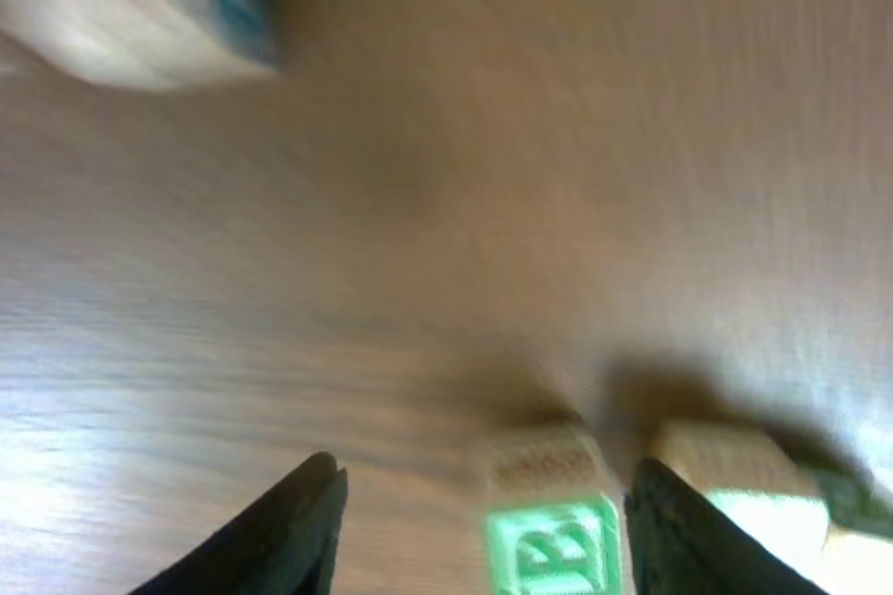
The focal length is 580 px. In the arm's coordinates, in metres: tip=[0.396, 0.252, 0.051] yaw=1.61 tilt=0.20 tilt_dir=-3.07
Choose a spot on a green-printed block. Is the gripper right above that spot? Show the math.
Green-printed block: at (551, 540)
Spot straight below the gripper: (484, 358)
Gap right in the image: about 0.015 m
Gap up in the image: about -0.032 m
Image right, in the arm's axes = (cos(yaw), sin(yaw)) = (cos(1.61), sin(1.61)) = (-0.039, 0.999)
Image up, in the arm's axes = (-sin(yaw), cos(yaw)) = (-0.999, -0.039)
Move = gap right * image right + gap up * image up = 0.015 * (-0.039, 0.999) + (-0.032) * (-0.999, -0.039) = (0.031, 0.016) m
Goal = tip + move = (0.396, 0.252) + (0.031, 0.016) = (0.427, 0.268) m
Distance to move = sqrt(0.031^2 + 0.016^2) = 0.035 m
Lined up (within 0.02 m)? 0.035 >= 0.02, so no
